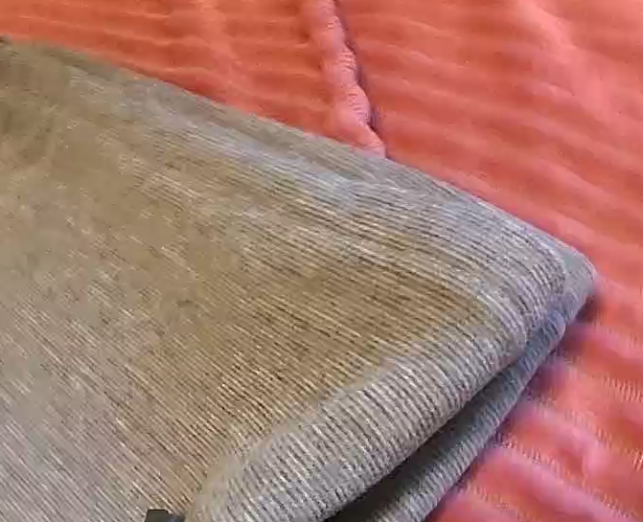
Query: For this photo, is the surface at 48,224 or the surface at 550,306 closer to the camera?
Result: the surface at 550,306
Query: For this photo, is the surface at 459,25 or the surface at 16,421 closer to the camera?
Result: the surface at 16,421
Query: For this photo, is the surface at 466,217 or the surface at 612,251 closer to the camera?
Result: the surface at 466,217
Query: what is distance of the surface at 485,349 to the camera
Give it in metres. A rough figure will do.
Result: approximately 0.12 metres
